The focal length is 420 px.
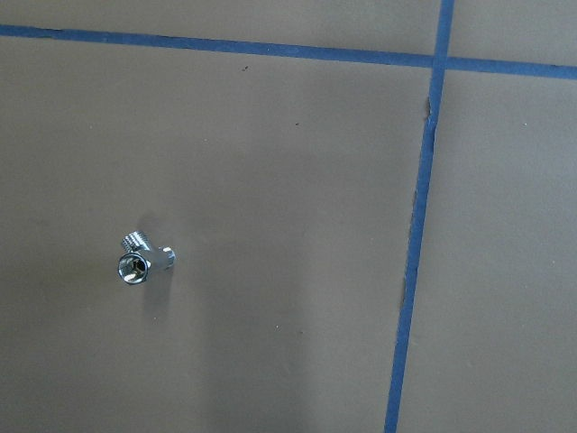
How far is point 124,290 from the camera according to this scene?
378mm

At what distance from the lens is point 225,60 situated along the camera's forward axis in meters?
0.358

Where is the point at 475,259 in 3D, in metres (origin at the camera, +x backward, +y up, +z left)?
(-0.344, -0.037, -0.153)

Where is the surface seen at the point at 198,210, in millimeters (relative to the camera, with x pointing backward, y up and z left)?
(-367, 4, 80)

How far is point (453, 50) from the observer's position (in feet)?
1.109

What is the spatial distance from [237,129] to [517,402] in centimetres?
32.9

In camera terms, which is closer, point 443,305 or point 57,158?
point 443,305

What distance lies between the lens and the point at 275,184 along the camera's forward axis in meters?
0.359

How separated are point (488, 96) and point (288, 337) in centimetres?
26.1

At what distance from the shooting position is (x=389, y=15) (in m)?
0.342

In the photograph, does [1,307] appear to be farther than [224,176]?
Yes

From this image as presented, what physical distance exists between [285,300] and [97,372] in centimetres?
18.8

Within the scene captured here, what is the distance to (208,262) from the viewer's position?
0.368m

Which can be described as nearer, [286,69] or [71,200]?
[286,69]

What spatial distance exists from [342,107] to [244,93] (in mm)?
84

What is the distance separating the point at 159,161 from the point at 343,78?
17.4cm

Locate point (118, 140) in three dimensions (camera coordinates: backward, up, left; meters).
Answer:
(-0.372, 0.067, 0.152)

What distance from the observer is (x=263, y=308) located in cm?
36.5

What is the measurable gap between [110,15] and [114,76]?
0.174 feet

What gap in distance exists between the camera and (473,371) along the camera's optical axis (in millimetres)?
349

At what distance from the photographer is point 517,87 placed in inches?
13.16
